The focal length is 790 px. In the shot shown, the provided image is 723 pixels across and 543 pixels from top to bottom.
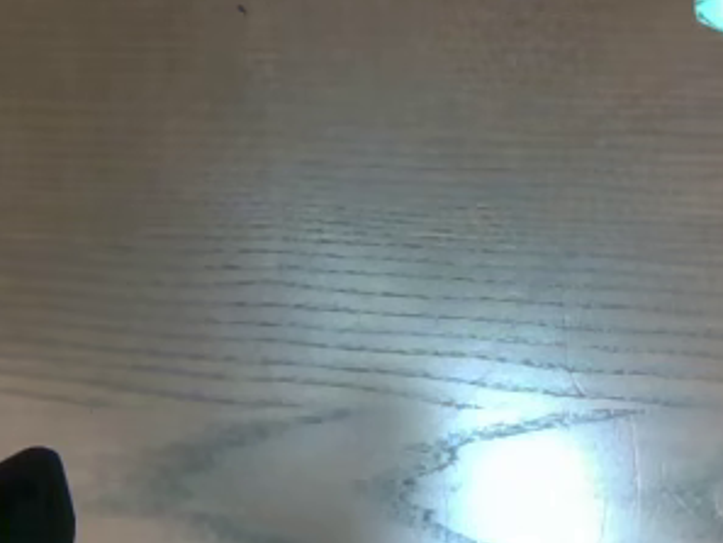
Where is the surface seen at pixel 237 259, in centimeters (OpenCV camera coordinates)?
(-4.3, -0.5, 28.4)

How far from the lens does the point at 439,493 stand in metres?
0.30

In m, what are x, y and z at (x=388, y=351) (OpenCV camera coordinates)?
(0.011, 0.029, 0.288)

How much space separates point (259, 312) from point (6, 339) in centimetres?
9.5

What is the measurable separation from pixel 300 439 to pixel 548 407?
3.66 inches

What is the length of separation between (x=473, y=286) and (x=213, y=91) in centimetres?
11.0

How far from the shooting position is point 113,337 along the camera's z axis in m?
0.30

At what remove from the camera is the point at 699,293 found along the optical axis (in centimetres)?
26.7

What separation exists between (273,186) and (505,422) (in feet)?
0.39

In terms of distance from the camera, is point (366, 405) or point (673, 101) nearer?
point (673, 101)

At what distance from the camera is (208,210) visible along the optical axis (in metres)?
0.28

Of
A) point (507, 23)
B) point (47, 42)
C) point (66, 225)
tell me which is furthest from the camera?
point (66, 225)

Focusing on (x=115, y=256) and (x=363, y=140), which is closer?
(x=363, y=140)

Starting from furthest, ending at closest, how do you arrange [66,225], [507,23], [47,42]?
[66,225] → [47,42] → [507,23]

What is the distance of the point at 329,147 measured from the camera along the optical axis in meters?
0.27

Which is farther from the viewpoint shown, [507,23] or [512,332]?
[512,332]

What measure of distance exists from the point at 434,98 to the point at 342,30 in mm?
37

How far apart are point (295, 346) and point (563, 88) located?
131 mm

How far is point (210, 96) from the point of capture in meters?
0.27

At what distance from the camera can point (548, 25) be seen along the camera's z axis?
245 millimetres

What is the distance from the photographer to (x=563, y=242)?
0.878ft

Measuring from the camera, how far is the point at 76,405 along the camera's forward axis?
31.0cm

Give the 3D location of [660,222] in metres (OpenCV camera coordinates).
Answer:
(0.103, -0.017, 0.261)
